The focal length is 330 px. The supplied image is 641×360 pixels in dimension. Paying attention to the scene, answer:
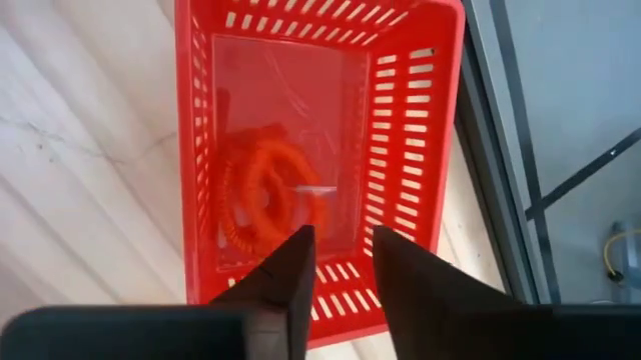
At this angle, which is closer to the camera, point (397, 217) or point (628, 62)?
point (397, 217)

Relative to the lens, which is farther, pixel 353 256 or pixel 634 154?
pixel 634 154

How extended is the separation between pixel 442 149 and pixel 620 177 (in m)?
1.702

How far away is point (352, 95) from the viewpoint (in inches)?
7.23

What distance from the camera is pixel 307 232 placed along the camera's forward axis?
9.9cm

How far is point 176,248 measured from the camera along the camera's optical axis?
0.551 ft

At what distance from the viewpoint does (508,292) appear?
0.886 ft

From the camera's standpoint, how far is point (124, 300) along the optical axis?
0.538ft

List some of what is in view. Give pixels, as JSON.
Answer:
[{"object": "orange coiled band", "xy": [262, 195]}]

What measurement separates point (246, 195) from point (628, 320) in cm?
14.9

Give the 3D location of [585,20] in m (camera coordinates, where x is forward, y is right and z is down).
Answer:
(0.972, 0.808, -0.487)

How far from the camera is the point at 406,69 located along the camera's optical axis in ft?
0.527

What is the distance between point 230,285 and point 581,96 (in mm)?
1302

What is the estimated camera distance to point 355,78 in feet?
0.598

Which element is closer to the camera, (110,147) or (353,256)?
(110,147)

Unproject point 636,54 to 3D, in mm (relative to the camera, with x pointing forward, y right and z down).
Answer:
(1105, 1090, -435)

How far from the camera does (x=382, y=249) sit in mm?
94

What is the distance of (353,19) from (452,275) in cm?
12.4
